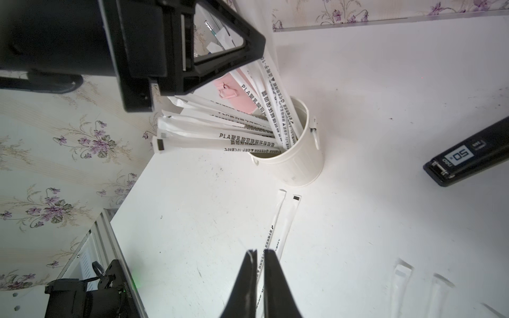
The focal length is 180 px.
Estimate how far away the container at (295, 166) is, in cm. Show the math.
True size ≈ 9.2 cm
Edges: (275, 176), (316, 121)
Size in the image = √((316 - 275)² + (176 - 121)²) = 69 px
Distance = focal length × true size / size in the image = 180 × 9.2 / 69 = 24.0 cm
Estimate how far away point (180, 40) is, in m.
0.100
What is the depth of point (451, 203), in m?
0.213
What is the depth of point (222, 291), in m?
0.302
